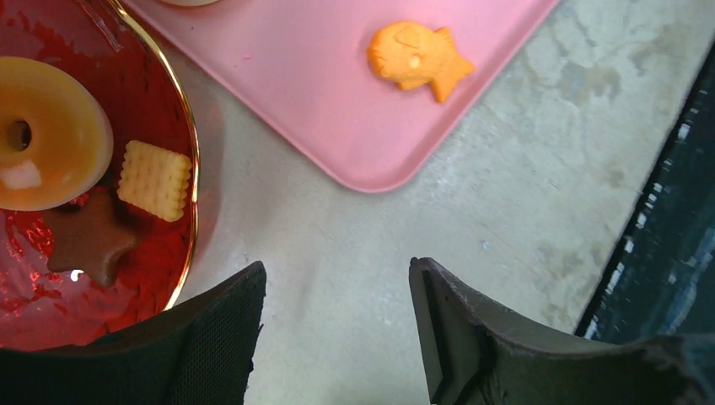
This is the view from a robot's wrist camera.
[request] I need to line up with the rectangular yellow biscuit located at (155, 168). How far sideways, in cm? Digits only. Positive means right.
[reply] -9.3
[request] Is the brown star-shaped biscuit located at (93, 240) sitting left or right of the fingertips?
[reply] left
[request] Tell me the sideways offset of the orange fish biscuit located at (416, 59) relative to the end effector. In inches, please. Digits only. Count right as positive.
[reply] +1.5
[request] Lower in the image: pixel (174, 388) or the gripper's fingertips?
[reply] pixel (174, 388)
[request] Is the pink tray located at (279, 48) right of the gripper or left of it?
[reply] left
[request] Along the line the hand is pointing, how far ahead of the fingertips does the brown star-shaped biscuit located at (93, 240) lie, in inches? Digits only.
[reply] 1.2
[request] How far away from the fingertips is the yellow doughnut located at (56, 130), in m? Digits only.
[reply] 0.142
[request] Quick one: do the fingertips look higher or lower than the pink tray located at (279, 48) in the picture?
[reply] lower
